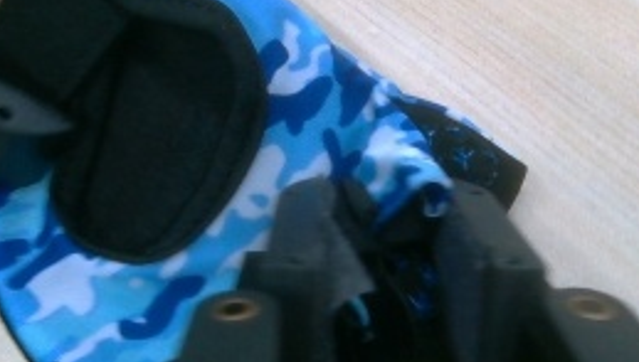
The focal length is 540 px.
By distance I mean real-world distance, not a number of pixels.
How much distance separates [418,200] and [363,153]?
1.2 cm

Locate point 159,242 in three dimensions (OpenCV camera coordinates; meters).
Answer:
(-0.032, 0.012, 0.108)

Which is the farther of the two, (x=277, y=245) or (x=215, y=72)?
(x=215, y=72)

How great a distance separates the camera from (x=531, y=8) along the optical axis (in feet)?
0.439

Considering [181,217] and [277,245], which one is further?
[181,217]

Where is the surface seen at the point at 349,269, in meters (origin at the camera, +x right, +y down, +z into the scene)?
(0.005, 0.014, 0.082)

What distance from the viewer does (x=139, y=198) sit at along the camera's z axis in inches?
4.45

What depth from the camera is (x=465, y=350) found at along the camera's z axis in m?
0.074

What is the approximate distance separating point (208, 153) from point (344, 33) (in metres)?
0.052

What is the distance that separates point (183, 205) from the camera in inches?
4.34

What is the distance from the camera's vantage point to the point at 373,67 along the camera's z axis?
13.3cm

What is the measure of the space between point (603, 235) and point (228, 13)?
88 millimetres

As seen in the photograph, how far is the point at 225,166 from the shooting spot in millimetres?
108

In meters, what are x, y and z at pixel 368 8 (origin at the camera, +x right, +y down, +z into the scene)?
(0.013, -0.045, 0.141)

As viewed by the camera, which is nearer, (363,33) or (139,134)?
(139,134)

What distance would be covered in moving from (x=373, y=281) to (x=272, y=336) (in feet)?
0.088

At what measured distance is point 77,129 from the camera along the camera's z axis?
11.2 cm

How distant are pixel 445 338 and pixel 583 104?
0.229 ft

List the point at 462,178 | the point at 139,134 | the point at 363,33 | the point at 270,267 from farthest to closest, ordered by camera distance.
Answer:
1. the point at 363,33
2. the point at 139,134
3. the point at 462,178
4. the point at 270,267

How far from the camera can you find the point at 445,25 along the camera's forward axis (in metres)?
0.135

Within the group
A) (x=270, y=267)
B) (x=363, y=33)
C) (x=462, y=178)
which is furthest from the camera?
(x=363, y=33)

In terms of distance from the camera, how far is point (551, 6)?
0.438ft

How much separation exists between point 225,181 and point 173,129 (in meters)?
0.015
